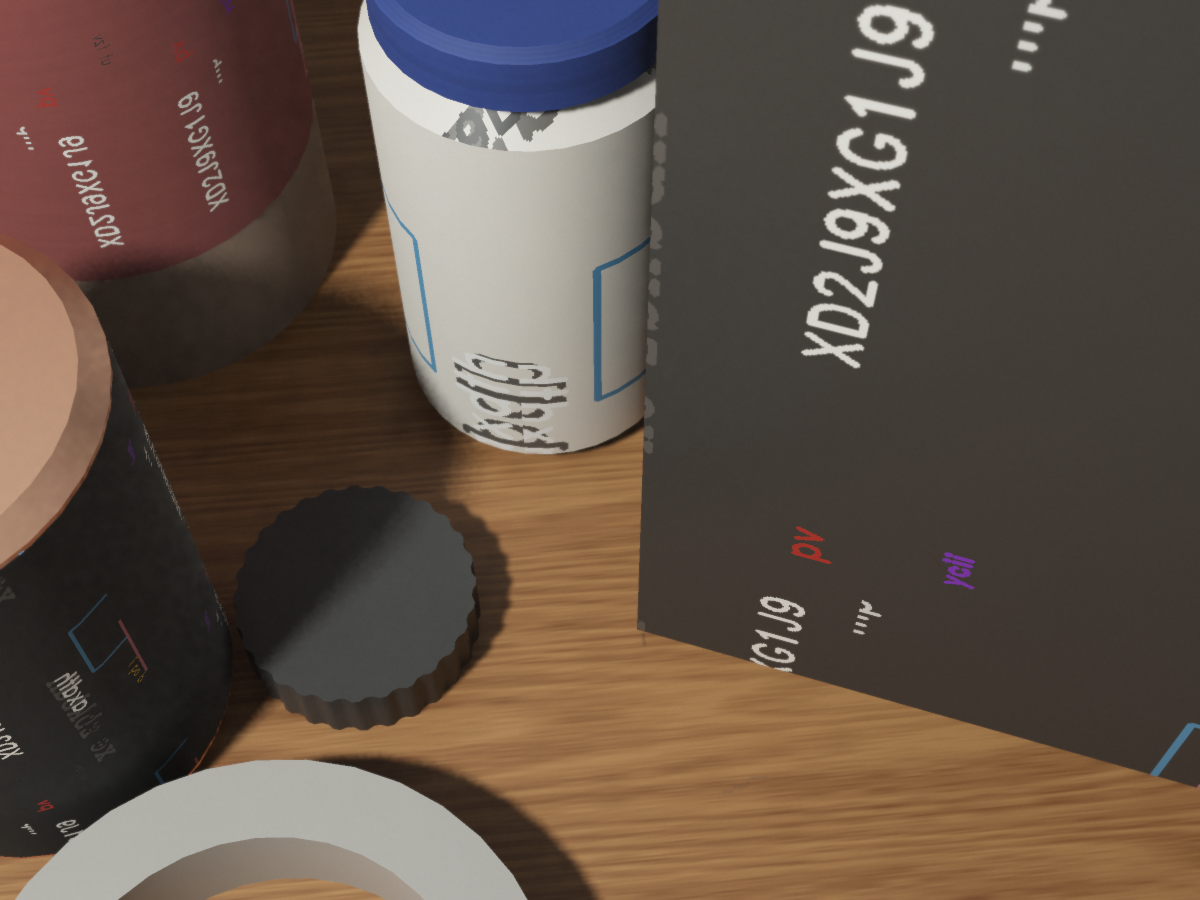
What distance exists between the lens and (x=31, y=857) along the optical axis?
33.0cm

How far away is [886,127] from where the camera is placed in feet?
0.706

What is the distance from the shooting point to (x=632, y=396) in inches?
14.53

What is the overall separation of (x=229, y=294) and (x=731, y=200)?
17.3 cm

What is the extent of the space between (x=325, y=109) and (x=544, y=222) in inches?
5.85

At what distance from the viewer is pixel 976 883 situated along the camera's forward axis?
332 mm

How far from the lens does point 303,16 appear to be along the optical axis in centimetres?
45.3

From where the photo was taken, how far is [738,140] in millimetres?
225

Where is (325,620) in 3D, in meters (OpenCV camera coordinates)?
(-0.055, 0.034, 0.345)

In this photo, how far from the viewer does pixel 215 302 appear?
14.80 inches

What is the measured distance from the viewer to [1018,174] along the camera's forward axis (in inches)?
8.46

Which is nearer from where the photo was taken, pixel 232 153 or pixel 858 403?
pixel 858 403

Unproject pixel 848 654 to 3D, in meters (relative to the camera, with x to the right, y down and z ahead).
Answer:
(0.049, 0.040, 0.339)

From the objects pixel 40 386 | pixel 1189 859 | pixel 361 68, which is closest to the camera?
pixel 40 386

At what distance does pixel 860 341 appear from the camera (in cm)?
25.3

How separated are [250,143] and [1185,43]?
211mm

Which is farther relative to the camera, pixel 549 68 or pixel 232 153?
pixel 232 153

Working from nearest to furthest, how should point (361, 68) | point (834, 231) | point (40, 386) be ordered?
1. point (834, 231)
2. point (40, 386)
3. point (361, 68)

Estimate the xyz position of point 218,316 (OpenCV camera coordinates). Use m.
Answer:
(-0.084, -0.029, 0.380)

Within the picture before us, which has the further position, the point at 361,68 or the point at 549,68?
the point at 361,68

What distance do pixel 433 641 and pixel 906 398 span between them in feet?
0.403

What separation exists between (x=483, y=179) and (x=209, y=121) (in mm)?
69

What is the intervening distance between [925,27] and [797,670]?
179 mm
